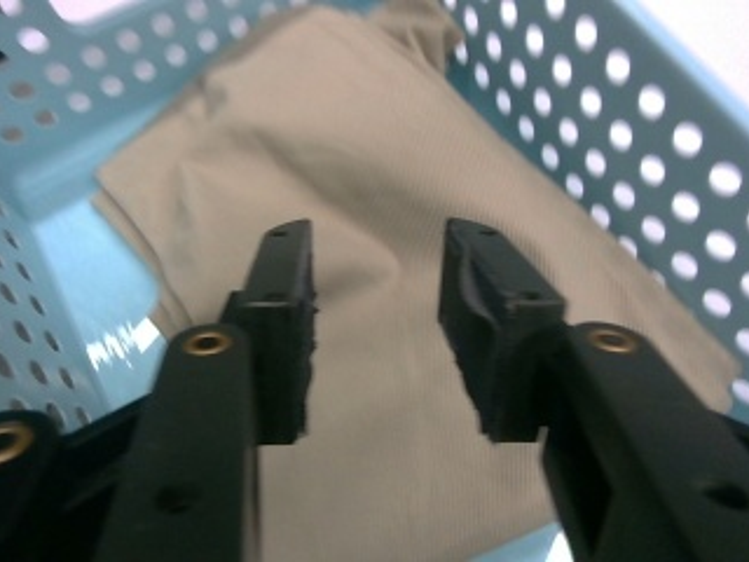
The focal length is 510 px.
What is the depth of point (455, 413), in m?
0.181
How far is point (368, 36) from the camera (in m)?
0.212
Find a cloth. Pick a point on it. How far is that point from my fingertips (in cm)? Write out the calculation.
Where the fingertips would meet: at (387, 290), depth ≈ 11.2 cm
Cloth: at (321, 132), depth ≈ 19.8 cm
Forward = object depth − fingertip depth = 19.8 − 11.2 = 8.6 cm
Right of the fingertips ≈ -1.8 cm
Down from the fingertips ≈ -6.0 cm
Straight-line distance = √(forward² + right² + down²) = √(8.6² + (-1.8)² + (-6.0)²) = 10.6 cm
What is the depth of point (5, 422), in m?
0.064
